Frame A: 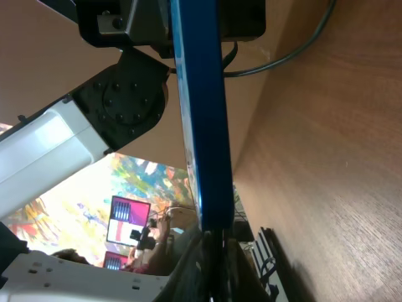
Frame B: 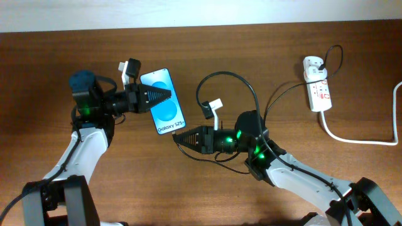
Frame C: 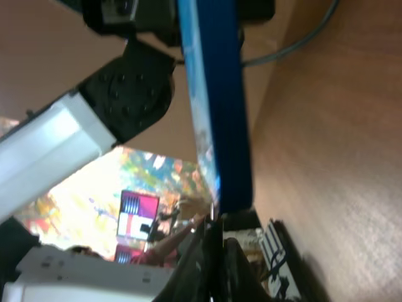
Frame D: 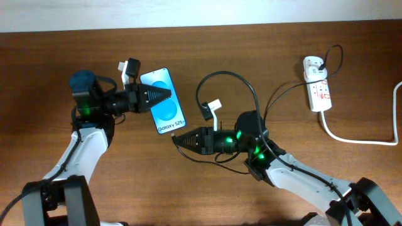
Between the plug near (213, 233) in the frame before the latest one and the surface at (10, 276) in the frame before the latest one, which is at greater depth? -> surface at (10, 276) in the frame before the latest one
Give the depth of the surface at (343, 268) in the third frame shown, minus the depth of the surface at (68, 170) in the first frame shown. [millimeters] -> 85
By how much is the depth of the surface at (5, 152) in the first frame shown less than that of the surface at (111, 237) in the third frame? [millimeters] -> 2689
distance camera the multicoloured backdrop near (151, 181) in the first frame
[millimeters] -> 2726
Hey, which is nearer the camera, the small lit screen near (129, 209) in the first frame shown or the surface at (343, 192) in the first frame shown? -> surface at (343, 192) in the first frame shown
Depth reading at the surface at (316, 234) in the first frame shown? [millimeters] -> 384
